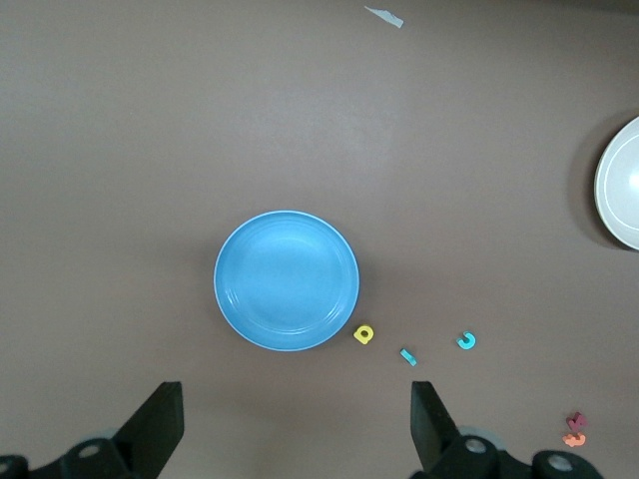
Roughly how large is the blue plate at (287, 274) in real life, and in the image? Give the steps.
Real size: about 19.7 cm
Opposite edges: (214, 280), (358, 280)
Apparent size = 358 - 214 = 144 px
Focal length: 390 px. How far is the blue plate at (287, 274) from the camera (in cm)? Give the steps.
Distance from the camera = focal length * real size / apparent size = 390 * 19.7 / 144 = 53.4 cm
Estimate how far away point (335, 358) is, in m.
0.572
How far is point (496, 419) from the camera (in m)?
0.591
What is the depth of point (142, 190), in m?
0.530
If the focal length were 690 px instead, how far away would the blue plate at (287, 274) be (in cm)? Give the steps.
Distance from the camera = focal length * real size / apparent size = 690 * 19.7 / 144 = 94.4 cm
